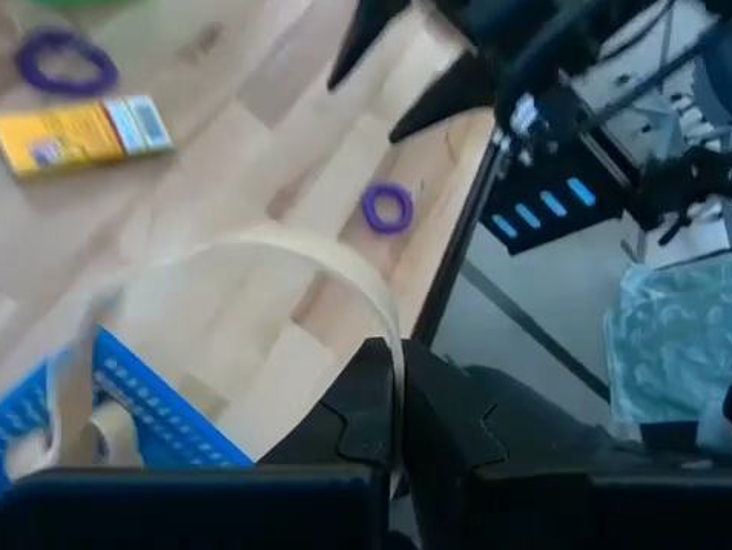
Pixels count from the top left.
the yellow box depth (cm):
30.5
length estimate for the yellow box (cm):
9.4
